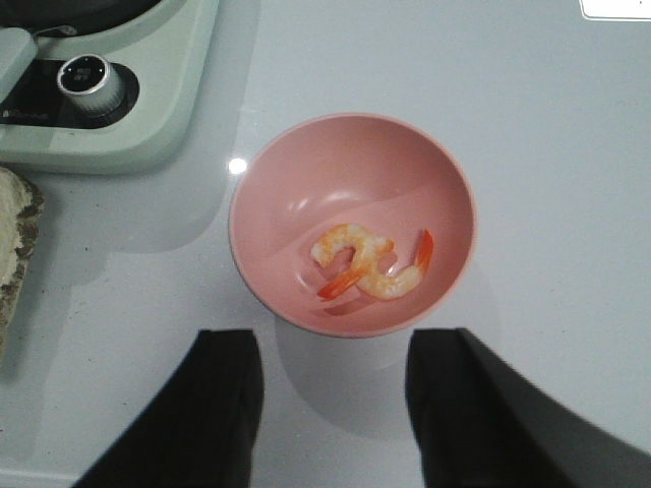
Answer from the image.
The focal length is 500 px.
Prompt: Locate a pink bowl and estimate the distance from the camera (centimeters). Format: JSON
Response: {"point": [350, 151], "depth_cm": 31}

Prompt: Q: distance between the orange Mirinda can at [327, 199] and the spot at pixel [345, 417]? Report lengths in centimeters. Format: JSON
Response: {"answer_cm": null}

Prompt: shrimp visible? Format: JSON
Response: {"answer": true}

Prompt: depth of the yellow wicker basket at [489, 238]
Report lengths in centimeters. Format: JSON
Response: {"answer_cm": null}

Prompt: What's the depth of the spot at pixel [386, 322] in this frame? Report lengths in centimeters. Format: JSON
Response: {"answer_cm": 26}

